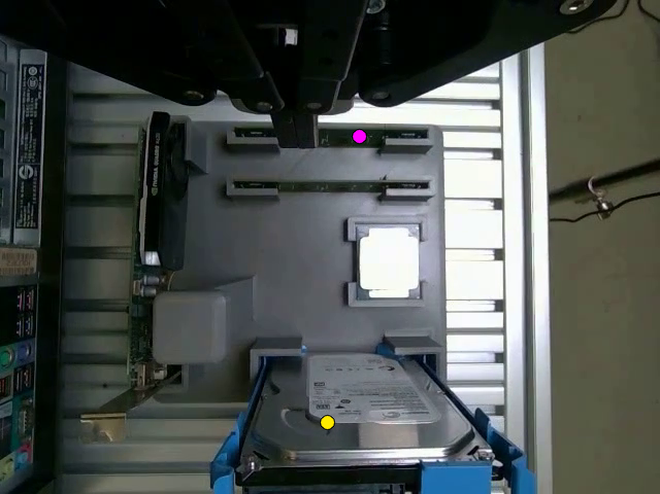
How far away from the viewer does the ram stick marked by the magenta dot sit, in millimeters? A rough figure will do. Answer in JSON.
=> {"result_mm": 293}
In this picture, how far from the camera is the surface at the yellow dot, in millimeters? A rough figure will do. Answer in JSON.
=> {"result_mm": 180}
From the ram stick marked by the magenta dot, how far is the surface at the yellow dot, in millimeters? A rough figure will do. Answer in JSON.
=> {"result_mm": 194}
